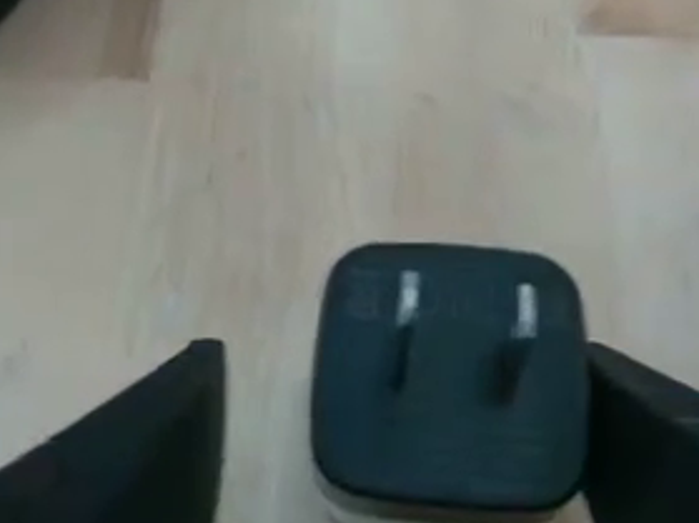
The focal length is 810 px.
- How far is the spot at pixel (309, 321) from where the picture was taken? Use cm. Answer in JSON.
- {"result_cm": 14.1}
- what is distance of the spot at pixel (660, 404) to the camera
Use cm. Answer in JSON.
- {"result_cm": 8.5}
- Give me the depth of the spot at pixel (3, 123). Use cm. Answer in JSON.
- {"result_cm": 15.8}
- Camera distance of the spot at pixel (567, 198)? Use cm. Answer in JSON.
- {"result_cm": 15.1}
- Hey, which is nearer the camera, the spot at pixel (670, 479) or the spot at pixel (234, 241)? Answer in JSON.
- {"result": "spot at pixel (670, 479)"}
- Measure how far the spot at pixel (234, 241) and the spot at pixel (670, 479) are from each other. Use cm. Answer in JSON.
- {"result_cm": 8.8}
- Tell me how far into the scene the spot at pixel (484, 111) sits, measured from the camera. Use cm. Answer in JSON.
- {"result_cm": 16.0}
